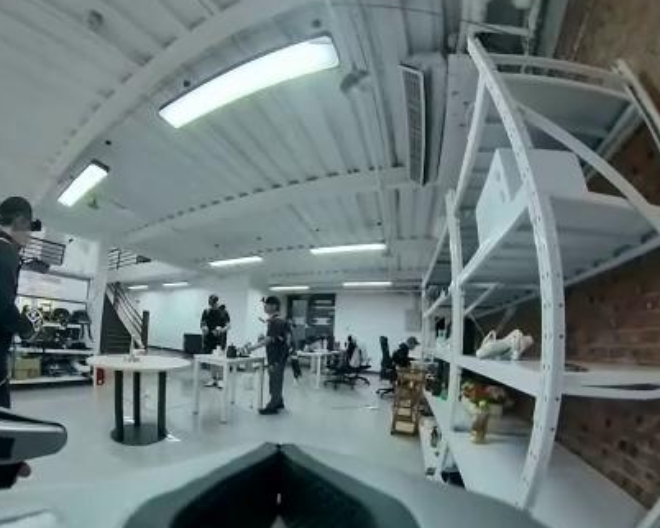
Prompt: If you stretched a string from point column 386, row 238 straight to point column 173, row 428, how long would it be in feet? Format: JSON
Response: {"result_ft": 13.9}

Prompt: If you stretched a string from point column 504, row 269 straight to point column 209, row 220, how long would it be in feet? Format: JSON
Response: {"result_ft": 11.4}

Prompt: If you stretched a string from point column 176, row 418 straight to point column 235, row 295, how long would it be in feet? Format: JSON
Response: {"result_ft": 8.9}

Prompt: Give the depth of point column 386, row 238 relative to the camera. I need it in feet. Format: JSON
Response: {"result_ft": 14.5}

